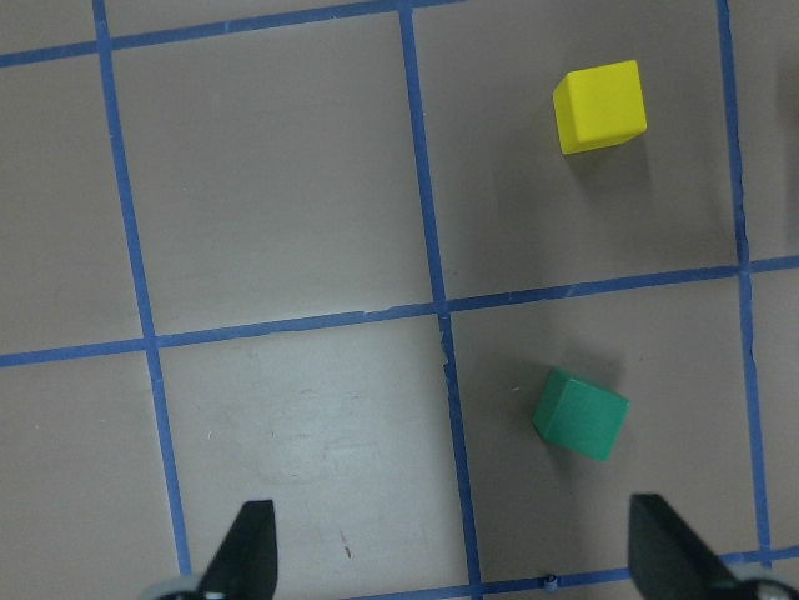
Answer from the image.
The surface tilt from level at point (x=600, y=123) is 2°.
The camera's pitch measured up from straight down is 4°.
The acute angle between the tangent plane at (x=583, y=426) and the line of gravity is 89°.
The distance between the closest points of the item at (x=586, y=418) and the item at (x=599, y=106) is 6.3 inches.
